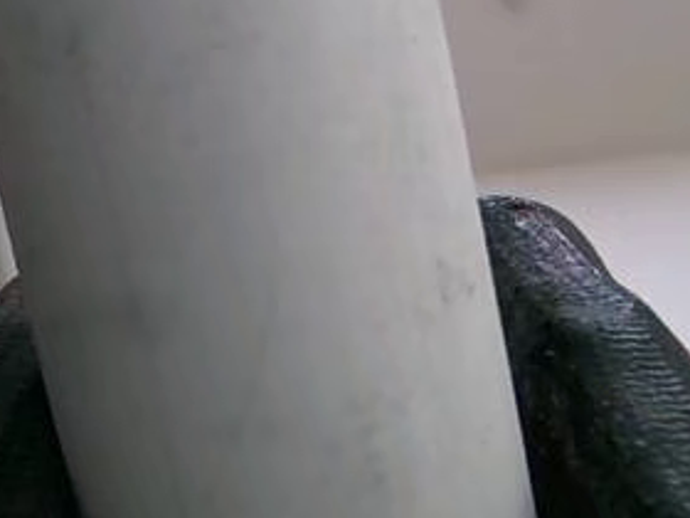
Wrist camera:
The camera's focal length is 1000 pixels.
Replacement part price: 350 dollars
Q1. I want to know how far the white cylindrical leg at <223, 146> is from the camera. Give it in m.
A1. Maybe 0.06 m.

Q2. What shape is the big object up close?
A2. It looks like a cylinder with straight sides.

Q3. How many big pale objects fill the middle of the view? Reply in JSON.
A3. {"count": 1}

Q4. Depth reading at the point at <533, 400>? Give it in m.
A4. 0.07 m or so.

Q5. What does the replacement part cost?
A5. The replacement part costs 350 dollars.

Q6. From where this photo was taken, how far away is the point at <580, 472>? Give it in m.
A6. About 0.07 m.

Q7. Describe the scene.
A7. A large, pale grey, smooth-looking object with faint smudges fills most of the view, very close to the camera. Dark, ridged, slightly shiny shapes, probably the gripper's fingers, show on either side of it. Behind them is a plain, light-coloured background.

